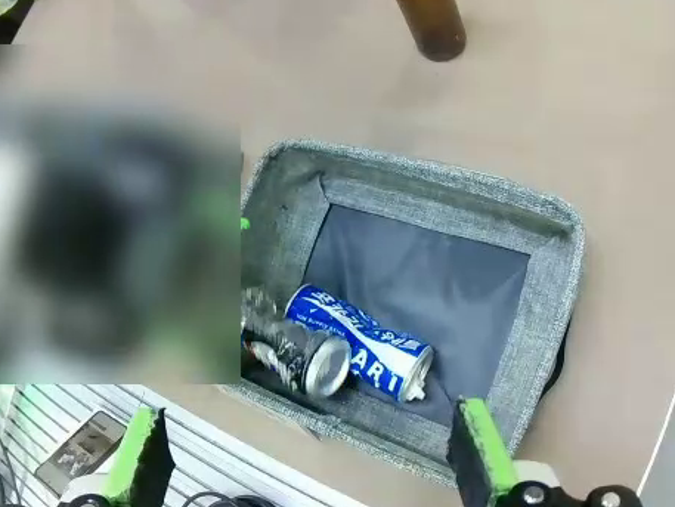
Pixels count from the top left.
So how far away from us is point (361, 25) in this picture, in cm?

57 centimetres.

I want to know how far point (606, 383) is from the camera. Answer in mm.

398 millimetres.

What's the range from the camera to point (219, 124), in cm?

61 centimetres.

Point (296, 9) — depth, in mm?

616 millimetres.

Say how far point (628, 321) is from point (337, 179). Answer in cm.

30 centimetres.

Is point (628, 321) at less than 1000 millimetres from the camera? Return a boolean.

True

